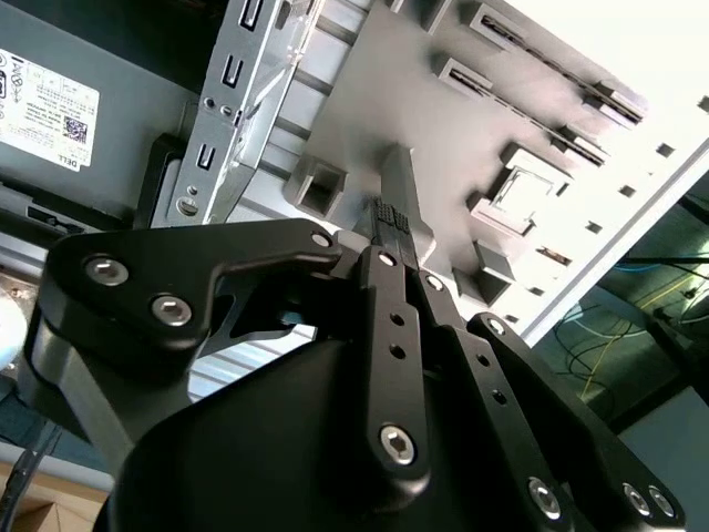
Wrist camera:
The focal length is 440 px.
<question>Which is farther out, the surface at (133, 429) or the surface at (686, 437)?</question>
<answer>surface at (686, 437)</answer>
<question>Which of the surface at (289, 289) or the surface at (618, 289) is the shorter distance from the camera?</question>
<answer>surface at (289, 289)</answer>
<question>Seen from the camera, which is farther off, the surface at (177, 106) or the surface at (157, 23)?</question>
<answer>surface at (157, 23)</answer>
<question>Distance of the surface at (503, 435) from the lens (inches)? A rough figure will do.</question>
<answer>3</answer>
